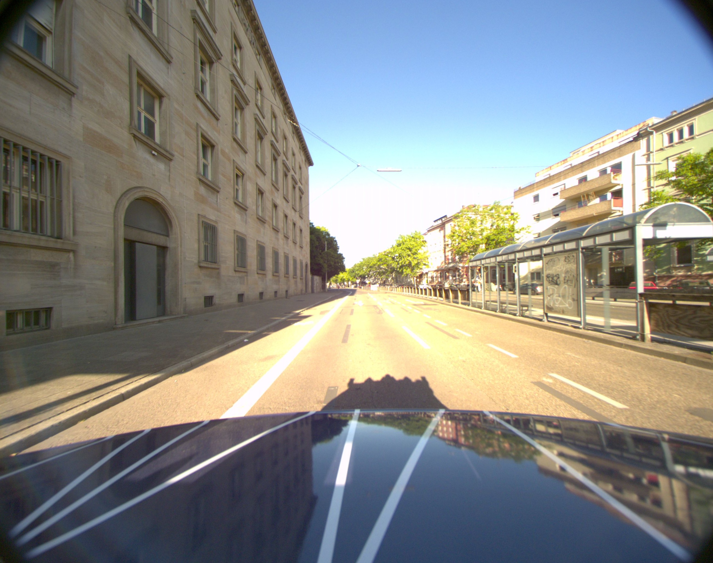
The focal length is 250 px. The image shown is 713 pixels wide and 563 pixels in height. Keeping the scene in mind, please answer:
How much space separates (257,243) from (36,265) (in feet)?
41.7

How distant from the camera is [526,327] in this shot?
331 inches

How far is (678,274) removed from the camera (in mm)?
22398

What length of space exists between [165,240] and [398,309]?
11.6 metres

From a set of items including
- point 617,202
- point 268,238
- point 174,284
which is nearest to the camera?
point 174,284

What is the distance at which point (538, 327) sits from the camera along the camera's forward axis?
799 centimetres

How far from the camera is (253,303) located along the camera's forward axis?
56.6 ft

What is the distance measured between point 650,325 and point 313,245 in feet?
148

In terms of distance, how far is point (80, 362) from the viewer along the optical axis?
5.15m

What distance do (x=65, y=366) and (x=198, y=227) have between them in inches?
316

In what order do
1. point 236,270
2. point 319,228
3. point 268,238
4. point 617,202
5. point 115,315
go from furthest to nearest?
point 319,228, point 617,202, point 268,238, point 236,270, point 115,315

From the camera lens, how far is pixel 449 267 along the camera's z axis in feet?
182

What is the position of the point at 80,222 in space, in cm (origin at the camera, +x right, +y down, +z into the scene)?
(-742, -164, 669)

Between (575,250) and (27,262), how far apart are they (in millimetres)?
13611

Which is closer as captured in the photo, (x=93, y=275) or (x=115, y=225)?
(x=93, y=275)

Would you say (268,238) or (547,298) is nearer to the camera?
(547,298)

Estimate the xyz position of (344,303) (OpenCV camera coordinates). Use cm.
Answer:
(-112, 161, 2163)

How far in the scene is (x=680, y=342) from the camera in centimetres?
477

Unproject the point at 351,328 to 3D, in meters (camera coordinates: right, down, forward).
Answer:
(-0.23, 1.68, 9.50)

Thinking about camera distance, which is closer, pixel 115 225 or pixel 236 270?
pixel 115 225

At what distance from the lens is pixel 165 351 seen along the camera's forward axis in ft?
20.0

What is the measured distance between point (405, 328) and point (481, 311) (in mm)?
5438

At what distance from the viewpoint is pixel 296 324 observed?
10.8m
